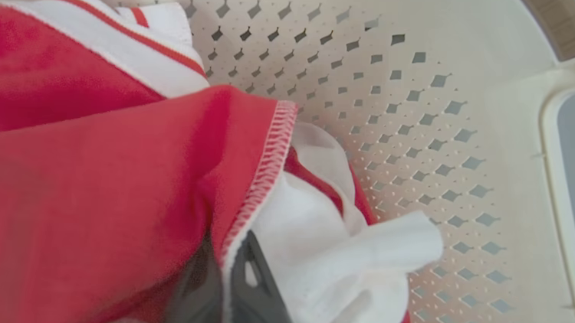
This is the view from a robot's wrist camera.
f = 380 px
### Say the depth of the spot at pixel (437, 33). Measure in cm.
13.7 centimetres

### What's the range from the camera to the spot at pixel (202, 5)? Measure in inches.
4.8 inches

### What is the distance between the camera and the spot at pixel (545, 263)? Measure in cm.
13.9 centimetres

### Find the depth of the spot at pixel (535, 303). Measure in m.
0.143 metres

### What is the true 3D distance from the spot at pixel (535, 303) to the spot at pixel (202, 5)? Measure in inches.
6.2 inches

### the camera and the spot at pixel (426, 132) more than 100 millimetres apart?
yes

